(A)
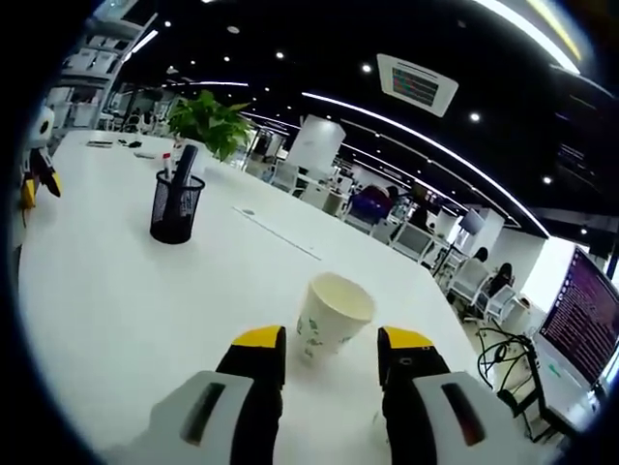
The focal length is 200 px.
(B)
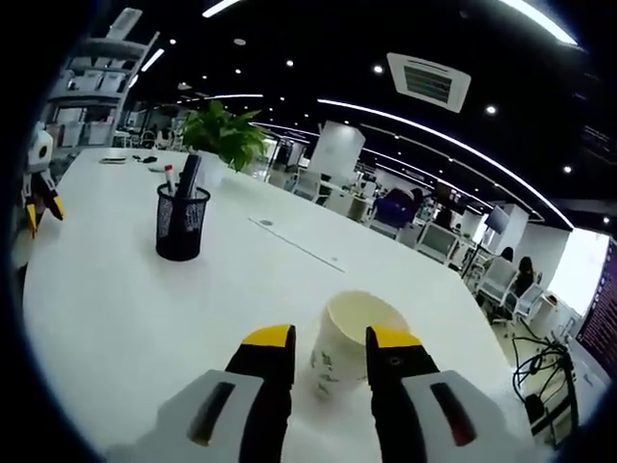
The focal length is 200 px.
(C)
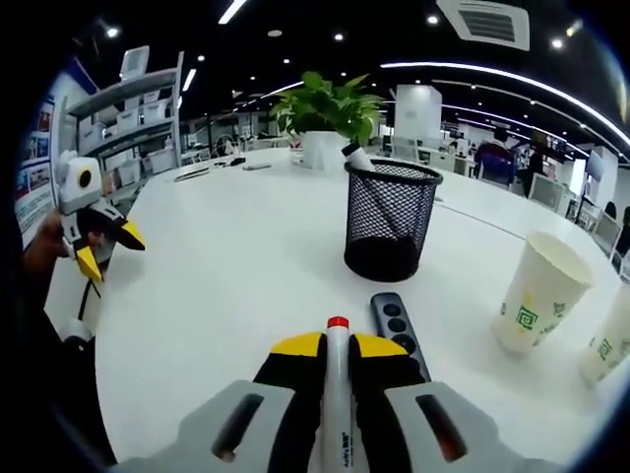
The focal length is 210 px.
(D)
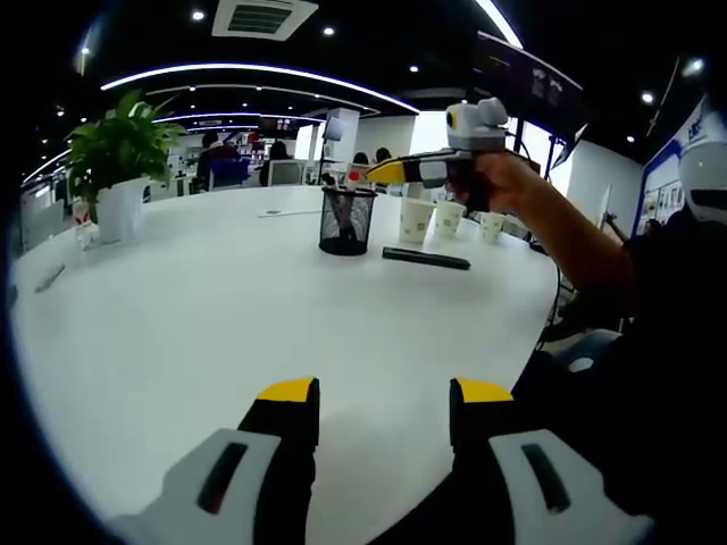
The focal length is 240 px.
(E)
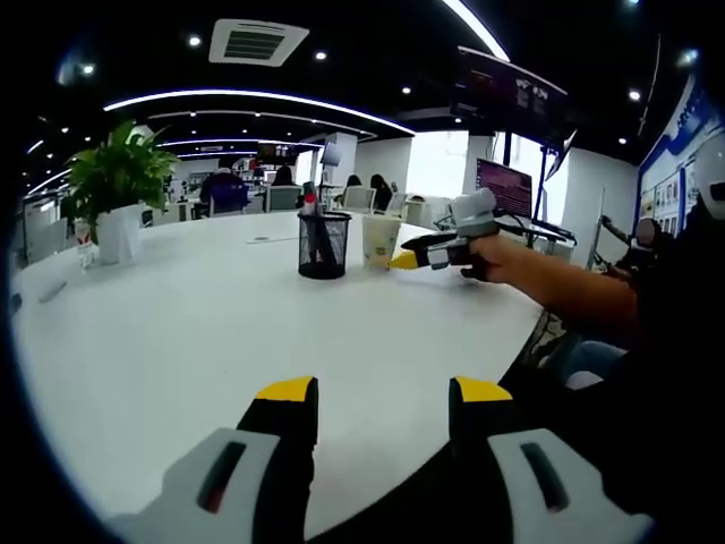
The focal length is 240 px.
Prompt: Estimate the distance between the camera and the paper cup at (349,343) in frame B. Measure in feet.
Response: 0.4

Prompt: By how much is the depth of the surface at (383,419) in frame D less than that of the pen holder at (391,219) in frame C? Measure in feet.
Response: 0.1

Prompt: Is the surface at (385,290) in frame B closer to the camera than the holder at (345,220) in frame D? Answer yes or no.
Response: no

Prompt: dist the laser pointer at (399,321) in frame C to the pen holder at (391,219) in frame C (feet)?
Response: 0.3

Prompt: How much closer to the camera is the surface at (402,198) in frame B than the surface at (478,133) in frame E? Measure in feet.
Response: 5.7

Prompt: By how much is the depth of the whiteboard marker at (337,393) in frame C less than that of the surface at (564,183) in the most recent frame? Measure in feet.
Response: 9.9

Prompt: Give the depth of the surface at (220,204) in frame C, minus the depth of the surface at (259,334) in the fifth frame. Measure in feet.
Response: 0.5

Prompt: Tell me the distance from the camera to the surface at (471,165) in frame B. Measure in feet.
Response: 13.2

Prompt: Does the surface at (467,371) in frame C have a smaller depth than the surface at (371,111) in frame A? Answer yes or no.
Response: yes

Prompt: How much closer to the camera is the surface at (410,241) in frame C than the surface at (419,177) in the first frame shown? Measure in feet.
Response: 16.0

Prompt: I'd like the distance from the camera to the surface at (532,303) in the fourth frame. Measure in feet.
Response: 1.0

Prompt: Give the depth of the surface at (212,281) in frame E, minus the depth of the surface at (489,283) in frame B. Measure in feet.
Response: -5.8

